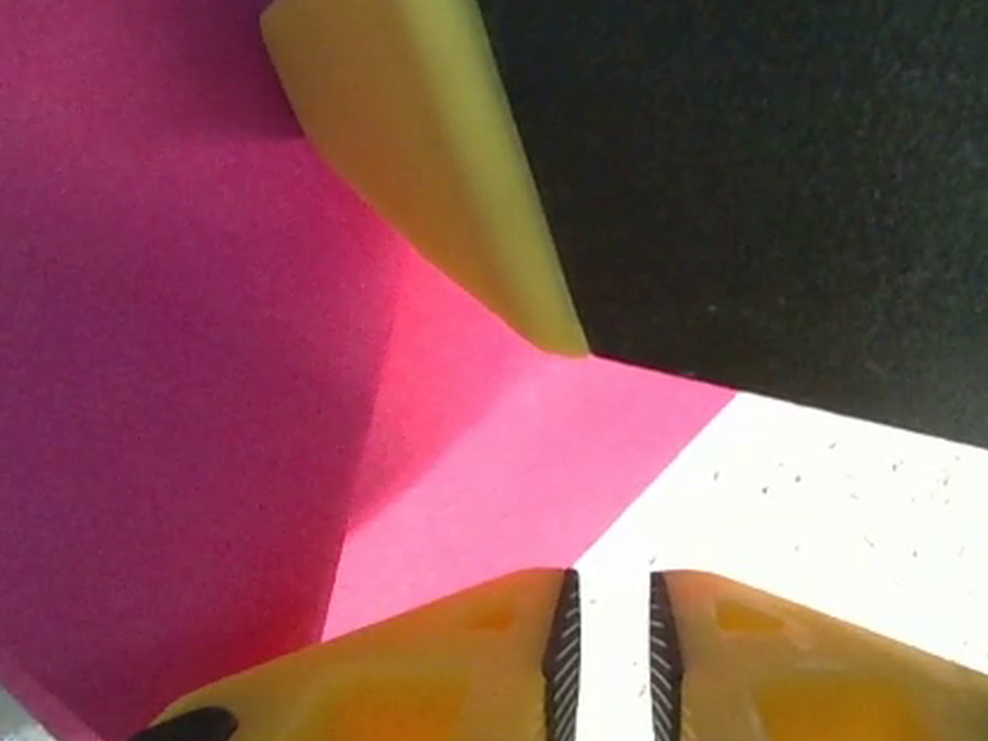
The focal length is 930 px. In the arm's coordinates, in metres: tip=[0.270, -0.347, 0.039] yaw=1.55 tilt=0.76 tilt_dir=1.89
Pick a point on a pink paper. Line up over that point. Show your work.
Pink paper: pixel (144, 358)
Going straight down, the gripper lands at: (463, 511)
Offset right in the picture ≈ -0.034 m
Offset up in the picture ≈ 0.027 m
Picture right, in the arm's axes = (cos(yaw), sin(yaw)) = (cos(1.55), sin(1.55)) = (0.021, 1.000)
Picture up, in the arm's axes = (-sin(yaw), cos(yaw)) = (-1.000, 0.021)
Move = offset right · picture right + offset up · picture up = -0.034 · (0.021, 1.000) + 0.027 · (-1.000, 0.021) = (-0.028, -0.033) m
Target = tip + move = (0.270, -0.347) + (-0.028, -0.033) = (0.242, -0.380) m
Distance to move = √((-0.028)² + (-0.033)²) = 0.043 m
Lined up before moving (within 0.02 m)? 0.043 ≥ 0.02, so no
